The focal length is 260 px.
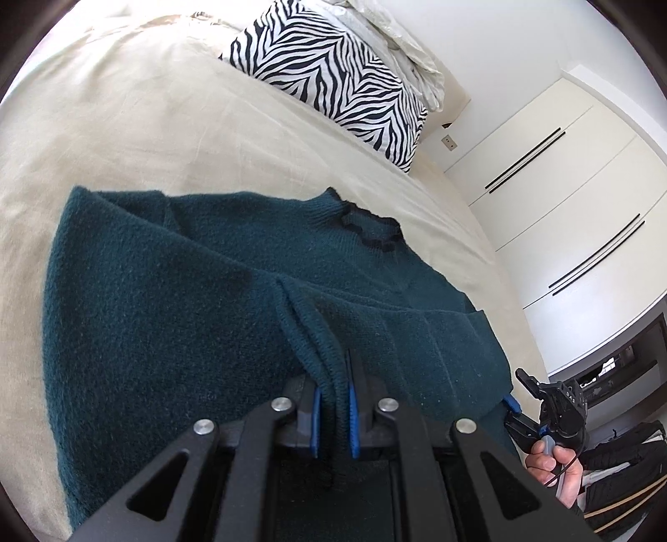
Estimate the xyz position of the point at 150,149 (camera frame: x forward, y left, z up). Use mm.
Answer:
(136, 139, 105)

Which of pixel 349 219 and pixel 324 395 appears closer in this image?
pixel 324 395

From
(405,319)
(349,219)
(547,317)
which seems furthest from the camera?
(547,317)

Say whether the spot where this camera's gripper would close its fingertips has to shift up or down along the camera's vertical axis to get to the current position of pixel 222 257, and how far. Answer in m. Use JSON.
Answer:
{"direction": "up", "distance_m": 0.052}

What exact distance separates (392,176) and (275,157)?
34.4 centimetres

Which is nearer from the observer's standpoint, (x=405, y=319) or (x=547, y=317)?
(x=405, y=319)

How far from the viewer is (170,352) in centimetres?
8.8

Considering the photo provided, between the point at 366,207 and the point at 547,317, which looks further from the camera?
the point at 547,317

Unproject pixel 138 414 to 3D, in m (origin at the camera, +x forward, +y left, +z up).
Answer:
(0.066, 0.073, -0.047)

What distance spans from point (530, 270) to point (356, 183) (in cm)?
176.8

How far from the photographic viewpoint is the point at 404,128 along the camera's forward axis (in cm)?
59.7

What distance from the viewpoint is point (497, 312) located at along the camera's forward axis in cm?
51.2

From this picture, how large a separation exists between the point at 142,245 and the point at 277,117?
1.006 ft

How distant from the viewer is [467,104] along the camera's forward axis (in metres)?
1.511

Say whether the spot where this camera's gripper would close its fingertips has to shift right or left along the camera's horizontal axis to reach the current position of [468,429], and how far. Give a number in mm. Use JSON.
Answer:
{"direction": "right", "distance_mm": 41}

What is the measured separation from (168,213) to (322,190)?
6.83 inches

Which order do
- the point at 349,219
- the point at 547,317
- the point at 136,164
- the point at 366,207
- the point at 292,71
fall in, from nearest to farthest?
the point at 136,164 < the point at 349,219 < the point at 366,207 < the point at 292,71 < the point at 547,317

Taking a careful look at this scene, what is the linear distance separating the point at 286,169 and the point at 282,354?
0.192 m

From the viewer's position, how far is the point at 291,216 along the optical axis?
193 millimetres

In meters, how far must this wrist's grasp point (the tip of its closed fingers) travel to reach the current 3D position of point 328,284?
0.066

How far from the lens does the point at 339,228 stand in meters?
0.228

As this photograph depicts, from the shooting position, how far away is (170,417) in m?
0.074

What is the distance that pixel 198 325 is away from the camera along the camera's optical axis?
10.5cm

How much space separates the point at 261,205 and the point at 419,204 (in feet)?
1.400

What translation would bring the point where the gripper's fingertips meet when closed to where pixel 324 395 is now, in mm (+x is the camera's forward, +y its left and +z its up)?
(-39, 3, -6)

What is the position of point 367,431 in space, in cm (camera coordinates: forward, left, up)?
(6.8, -1.0, -4.3)

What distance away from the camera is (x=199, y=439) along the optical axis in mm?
56
